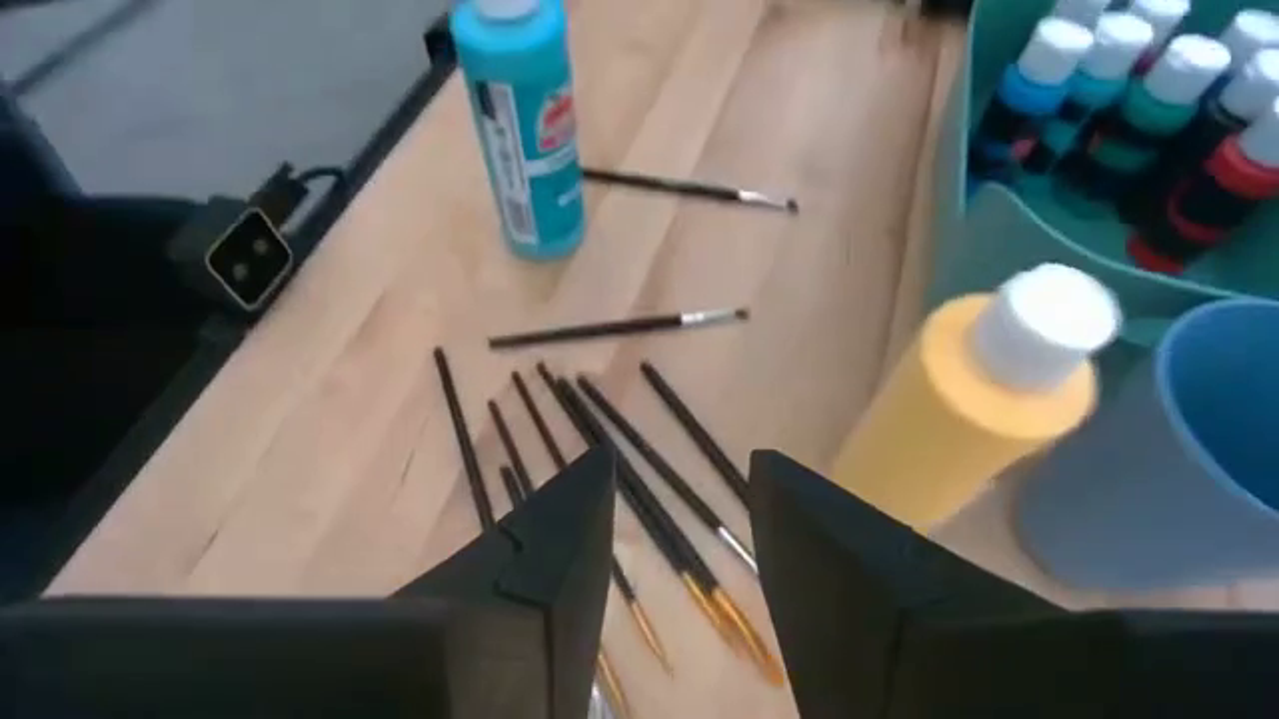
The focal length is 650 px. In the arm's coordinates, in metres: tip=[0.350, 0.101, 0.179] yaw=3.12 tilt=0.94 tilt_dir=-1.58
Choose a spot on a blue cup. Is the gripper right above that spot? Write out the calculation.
Blue cup: at (1148, 508)
Going straight down, the gripper lands at: (664, 662)
Error right in the image ≈ 0.158 m
Error up in the image ≈ 0.033 m
Image right, in the arm's axes = (cos(yaw), sin(yaw)) = (cos(3.12), sin(3.12)) = (-1.000, 0.022)
Image up, in the arm's axes = (-sin(yaw), cos(yaw)) = (-0.022, -1.000)
Move = error right × image right + error up × image up = 0.158 × (-1.000, 0.022) + 0.033 × (-0.022, -1.000) = (-0.159, -0.030) m
Goal = tip + move = (0.350, 0.101) + (-0.159, -0.030) = (0.191, 0.071) m
Length of the move = √((-0.159)² + (-0.030)²) = 0.162 m
Lined up (within 0.02 m)? 0.162 ≥ 0.02, so no
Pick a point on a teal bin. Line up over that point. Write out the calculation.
Teal bin: at (1010, 230)
Going straight down, the gripper lands at: (664, 662)
Error right in the image ≈ 0.134 m
Error up in the image ≈ 0.138 m
Image right, in the arm's axes = (cos(yaw), sin(yaw)) = (cos(3.12), sin(3.12)) = (-1.000, 0.022)
Image up, in the arm's axes = (-sin(yaw), cos(yaw)) = (-0.022, -1.000)
Move = error right × image right + error up × image up = 0.134 × (-1.000, 0.022) + 0.138 × (-0.022, -1.000) = (-0.137, -0.135) m
Goal = tip + move = (0.350, 0.101) + (-0.137, -0.135) = (0.213, -0.034) m
Length of the move = √((-0.137)² + (-0.135)²) = 0.192 m
Lined up before moving (within 0.02 m)? 0.192 ≥ 0.02, so no
